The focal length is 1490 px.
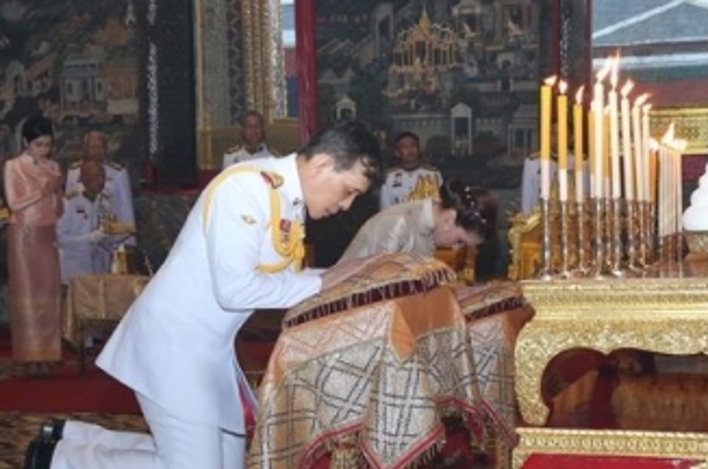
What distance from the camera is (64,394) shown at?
10.8 m

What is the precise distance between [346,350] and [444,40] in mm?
10882

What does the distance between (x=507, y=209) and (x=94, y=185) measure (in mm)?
4077

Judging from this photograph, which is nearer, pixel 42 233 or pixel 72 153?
pixel 42 233

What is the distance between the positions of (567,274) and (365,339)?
65 centimetres

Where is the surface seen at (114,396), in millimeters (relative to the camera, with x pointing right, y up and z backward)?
(-1709, -1152, -10571)

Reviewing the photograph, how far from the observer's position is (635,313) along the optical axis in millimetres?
4145

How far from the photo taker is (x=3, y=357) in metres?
14.2

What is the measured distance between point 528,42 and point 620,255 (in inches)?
408

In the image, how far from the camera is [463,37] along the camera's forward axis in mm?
15039

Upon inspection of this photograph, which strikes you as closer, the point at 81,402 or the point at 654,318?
the point at 654,318

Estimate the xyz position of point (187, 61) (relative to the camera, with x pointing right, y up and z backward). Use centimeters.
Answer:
(-185, 192, -1667)

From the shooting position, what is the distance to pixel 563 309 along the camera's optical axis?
13.9 ft

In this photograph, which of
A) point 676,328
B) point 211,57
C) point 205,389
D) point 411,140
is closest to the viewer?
point 676,328

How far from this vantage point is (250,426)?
5252mm

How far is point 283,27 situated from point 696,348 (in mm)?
14515

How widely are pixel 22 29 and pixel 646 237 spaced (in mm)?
12772

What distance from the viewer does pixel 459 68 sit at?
15093 mm

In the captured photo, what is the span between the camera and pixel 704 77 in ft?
51.3

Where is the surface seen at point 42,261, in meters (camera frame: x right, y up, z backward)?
(-2.52, -0.22, -12.02)

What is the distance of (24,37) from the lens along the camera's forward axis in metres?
16.7

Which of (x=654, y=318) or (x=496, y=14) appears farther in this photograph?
(x=496, y=14)

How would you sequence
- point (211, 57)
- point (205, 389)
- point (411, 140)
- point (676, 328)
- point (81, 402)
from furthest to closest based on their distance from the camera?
point (211, 57) → point (411, 140) → point (81, 402) → point (205, 389) → point (676, 328)
